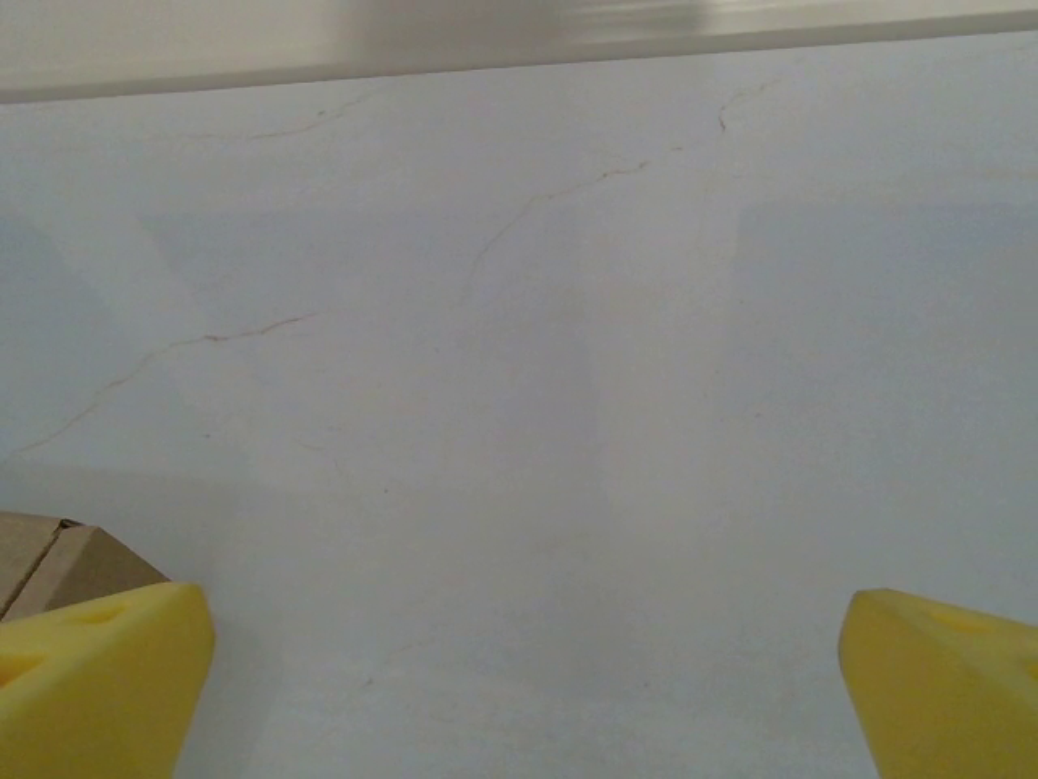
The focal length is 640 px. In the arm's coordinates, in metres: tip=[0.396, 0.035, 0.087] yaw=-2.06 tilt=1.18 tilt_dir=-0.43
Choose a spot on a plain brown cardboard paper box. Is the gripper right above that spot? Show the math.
Plain brown cardboard paper box: pixel (59, 563)
Spot straight below the gripper: (566, 736)
Error right in the picture: about -0.110 m
Error up in the picture: about 0.026 m
Picture right, in the arm's axes = (cos(yaw), sin(yaw)) = (cos(-2.06), sin(-2.06)) = (-0.470, -0.883)
Picture up, in the arm's axes = (-sin(yaw), cos(yaw)) = (0.883, -0.470)
Move = error right * picture right + error up * picture up = -0.110 * (-0.470, -0.883) + 0.026 * (0.883, -0.470) = (0.075, 0.085) m
New position = tip + move = (0.396, 0.035) + (0.075, 0.085) = (0.471, 0.120) m
Distance to move = sqrt(0.075^2 + 0.085^2) = 0.113 m
Lined up (within 0.02 m)? 0.113 >= 0.02, so no
